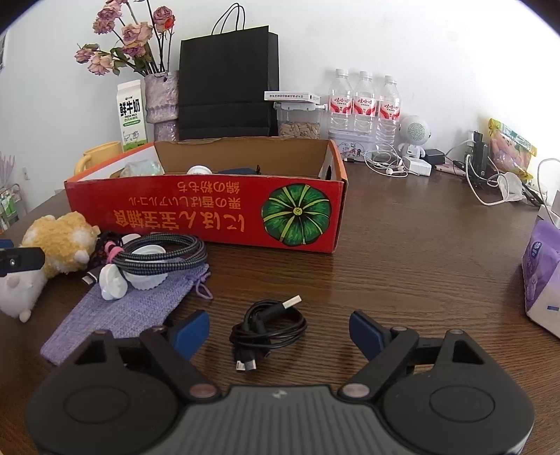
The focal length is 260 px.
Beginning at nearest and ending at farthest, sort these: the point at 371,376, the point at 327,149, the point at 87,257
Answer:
1. the point at 371,376
2. the point at 87,257
3. the point at 327,149

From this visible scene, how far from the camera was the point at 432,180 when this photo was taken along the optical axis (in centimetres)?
48.6

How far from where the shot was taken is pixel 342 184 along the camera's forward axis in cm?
19.9

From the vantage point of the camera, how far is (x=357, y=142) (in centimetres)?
53.0

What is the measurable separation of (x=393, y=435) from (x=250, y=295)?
0.540ft

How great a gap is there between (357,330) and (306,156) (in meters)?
0.339

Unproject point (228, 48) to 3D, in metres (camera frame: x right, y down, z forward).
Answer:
(-0.127, -0.495, 0.477)

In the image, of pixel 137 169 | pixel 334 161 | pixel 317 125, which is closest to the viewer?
pixel 334 161

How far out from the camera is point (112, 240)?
0.662 feet

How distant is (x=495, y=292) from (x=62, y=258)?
0.415 metres

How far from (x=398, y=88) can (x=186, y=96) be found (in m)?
0.556

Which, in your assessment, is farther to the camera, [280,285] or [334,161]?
[334,161]

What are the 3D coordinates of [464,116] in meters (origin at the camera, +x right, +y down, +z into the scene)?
(0.516, -0.381, 0.517)

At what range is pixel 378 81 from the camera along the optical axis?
52.8cm

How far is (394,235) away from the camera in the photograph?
0.918ft

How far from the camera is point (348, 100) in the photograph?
0.551 meters

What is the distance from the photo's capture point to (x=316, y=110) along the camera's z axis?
52.3cm

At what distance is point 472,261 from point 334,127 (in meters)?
0.480

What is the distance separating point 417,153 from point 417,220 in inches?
14.92

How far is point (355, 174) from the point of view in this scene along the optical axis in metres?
0.461

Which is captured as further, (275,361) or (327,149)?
(327,149)

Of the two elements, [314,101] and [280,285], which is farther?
[314,101]

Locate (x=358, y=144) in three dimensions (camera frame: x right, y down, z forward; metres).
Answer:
(0.174, -0.244, 0.530)
